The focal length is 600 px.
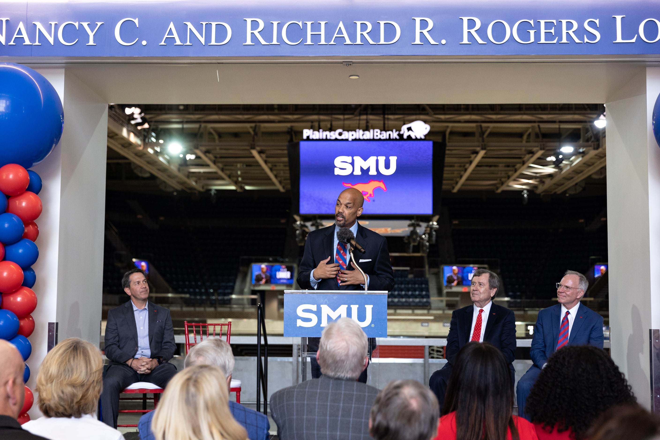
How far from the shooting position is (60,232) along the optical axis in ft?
14.3

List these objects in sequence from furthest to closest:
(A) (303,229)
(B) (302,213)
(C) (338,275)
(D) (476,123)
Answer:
(A) (303,229) > (D) (476,123) > (B) (302,213) > (C) (338,275)

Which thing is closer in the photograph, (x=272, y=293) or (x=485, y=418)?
(x=485, y=418)

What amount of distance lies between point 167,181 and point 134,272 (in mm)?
13163

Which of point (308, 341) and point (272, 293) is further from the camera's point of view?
point (272, 293)

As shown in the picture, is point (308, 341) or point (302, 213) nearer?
point (308, 341)

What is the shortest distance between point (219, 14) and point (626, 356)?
399cm

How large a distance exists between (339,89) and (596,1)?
77.7 inches

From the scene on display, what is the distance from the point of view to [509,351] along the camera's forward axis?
14.3 feet

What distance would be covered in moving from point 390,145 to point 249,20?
3817 millimetres

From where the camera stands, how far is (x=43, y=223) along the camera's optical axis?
14.3 feet

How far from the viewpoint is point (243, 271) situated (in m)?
20.2

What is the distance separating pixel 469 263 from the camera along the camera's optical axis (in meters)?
18.6

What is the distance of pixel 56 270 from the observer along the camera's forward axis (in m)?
4.31

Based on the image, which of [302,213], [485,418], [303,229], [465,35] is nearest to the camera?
[485,418]

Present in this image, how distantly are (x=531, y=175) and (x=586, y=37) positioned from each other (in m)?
13.0

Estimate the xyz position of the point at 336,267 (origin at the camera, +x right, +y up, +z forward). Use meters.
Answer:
(0.04, -0.28, 3.47)

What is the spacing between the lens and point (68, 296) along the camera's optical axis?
14.7 feet

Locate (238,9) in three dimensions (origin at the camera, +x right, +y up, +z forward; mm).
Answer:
(-649, 1495, 4266)

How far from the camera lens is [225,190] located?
883 inches

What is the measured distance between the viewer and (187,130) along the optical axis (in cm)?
1296

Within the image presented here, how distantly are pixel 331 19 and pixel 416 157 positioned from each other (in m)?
3.76

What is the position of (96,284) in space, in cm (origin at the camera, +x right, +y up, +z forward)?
(-193, -53, 494)
